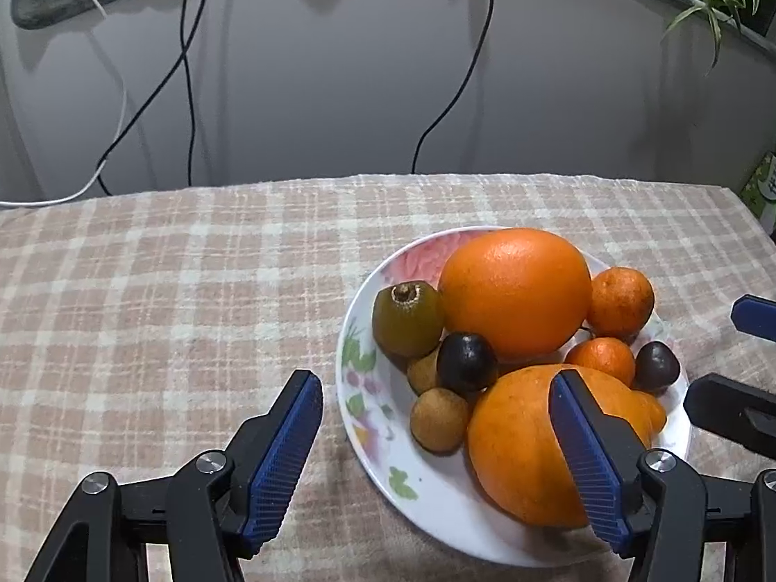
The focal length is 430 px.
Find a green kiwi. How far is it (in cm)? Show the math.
Pixel: (407, 317)
Edges: (407, 281), (407, 357)
Size in pixels = 357 − 281 = 76 px
Real size ≈ 3.3 cm
Depth = focal length × real size ÷ size in pixels = 430 × 3.3 ÷ 76 = 18.7 cm
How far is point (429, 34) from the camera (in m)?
0.377
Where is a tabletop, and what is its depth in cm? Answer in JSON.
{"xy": [98, 291], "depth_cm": 19.5}
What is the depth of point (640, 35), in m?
0.422
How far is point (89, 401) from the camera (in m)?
0.155
